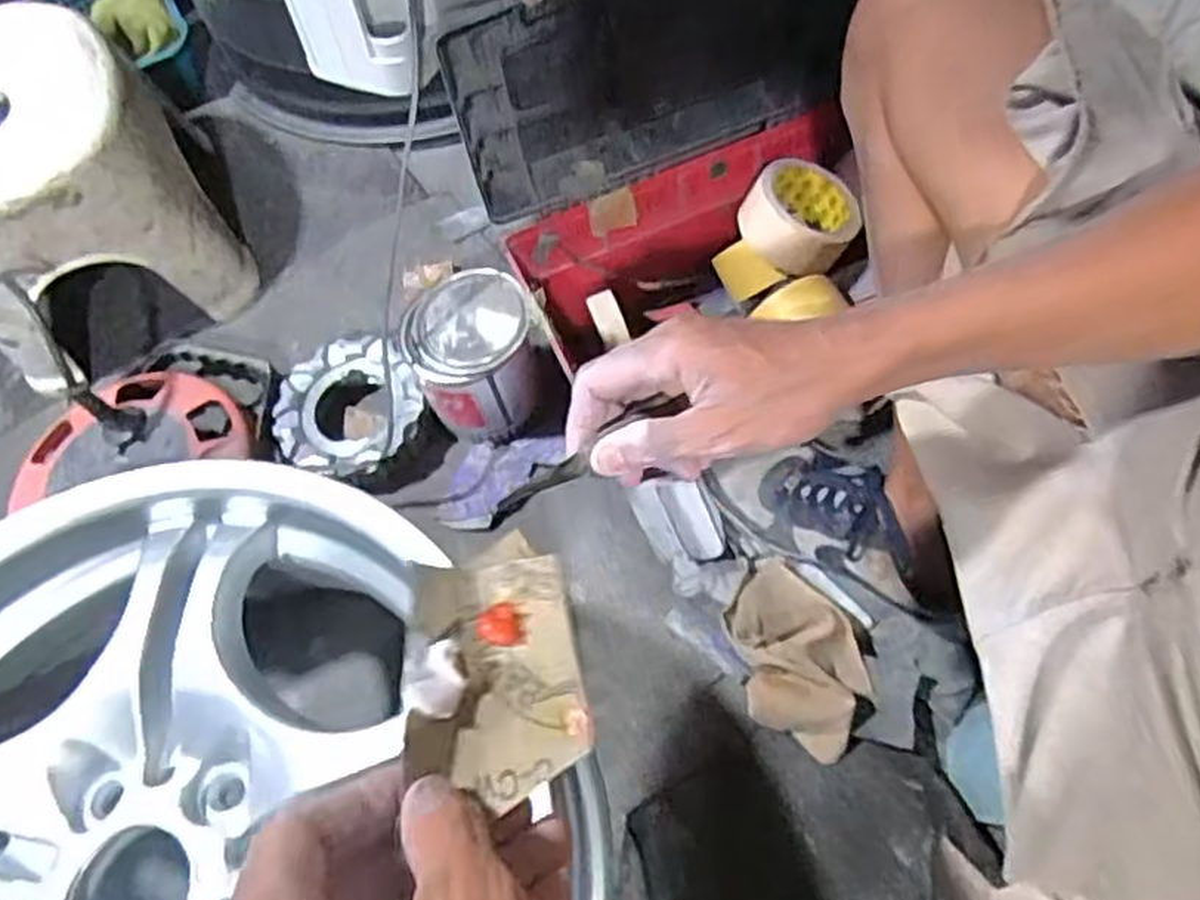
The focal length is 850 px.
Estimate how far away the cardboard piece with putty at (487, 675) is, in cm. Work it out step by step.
Edge pixels: (505, 536), (505, 816)
Real span ≈ 9.2 cm
Span in the image = 816 − 536 = 280 px
Depth = focal length × real span ÷ span in the image = 850 × 9.2 ÷ 280 = 27.9 cm
